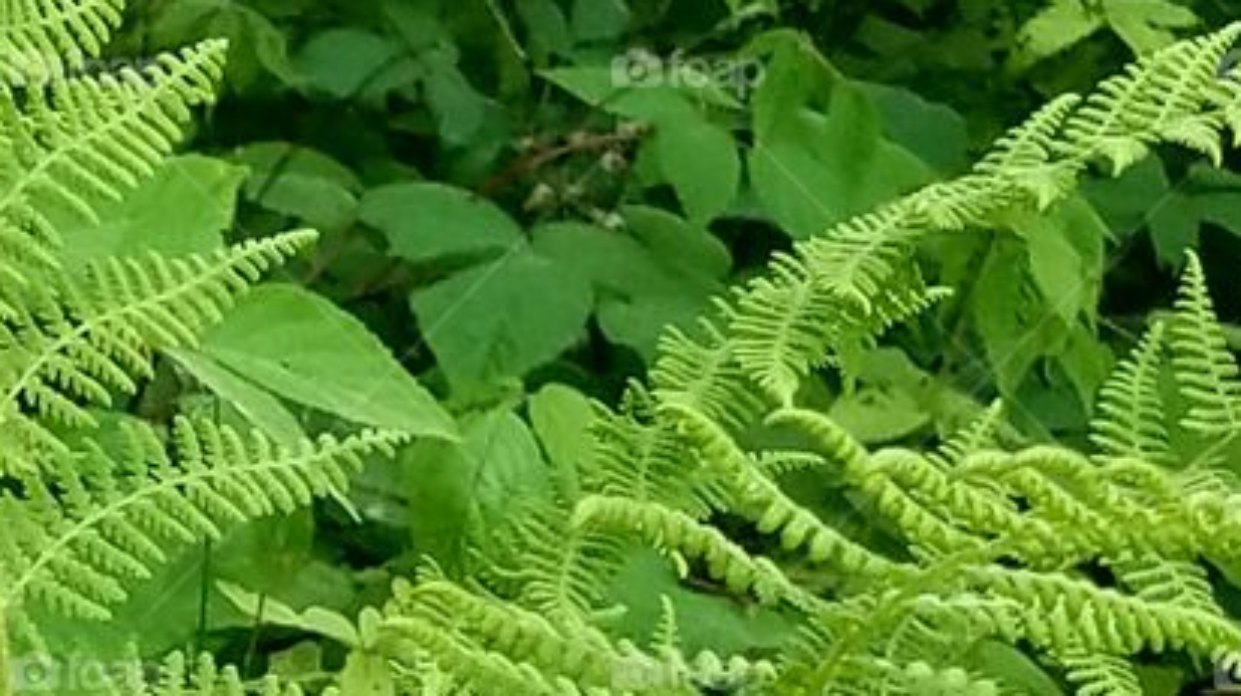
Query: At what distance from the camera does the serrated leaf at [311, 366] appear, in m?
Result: 1.502 meters
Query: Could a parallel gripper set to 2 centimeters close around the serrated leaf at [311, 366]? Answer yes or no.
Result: no
